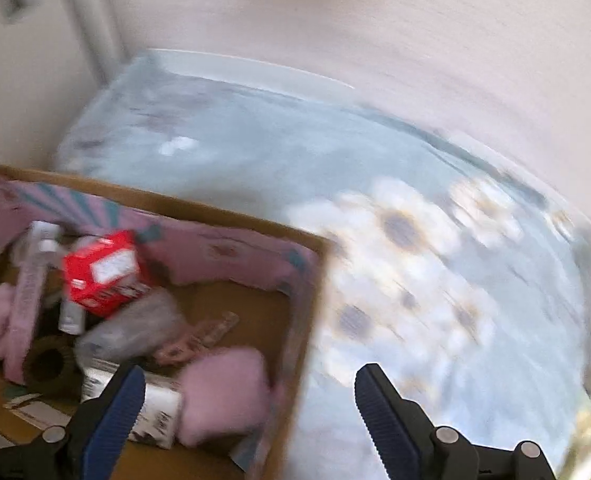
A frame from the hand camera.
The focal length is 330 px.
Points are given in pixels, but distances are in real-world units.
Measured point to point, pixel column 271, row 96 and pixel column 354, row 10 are 5.7 in apart.
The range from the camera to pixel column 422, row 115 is 13.3 in.
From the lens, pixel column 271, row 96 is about 14.0 in away.
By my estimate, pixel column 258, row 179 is 12.7 in from the camera.
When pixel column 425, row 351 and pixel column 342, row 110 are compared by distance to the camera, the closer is pixel column 425, row 351.
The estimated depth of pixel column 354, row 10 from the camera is 10.0 in.
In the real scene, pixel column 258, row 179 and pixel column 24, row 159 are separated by 10.4 in, point to point.
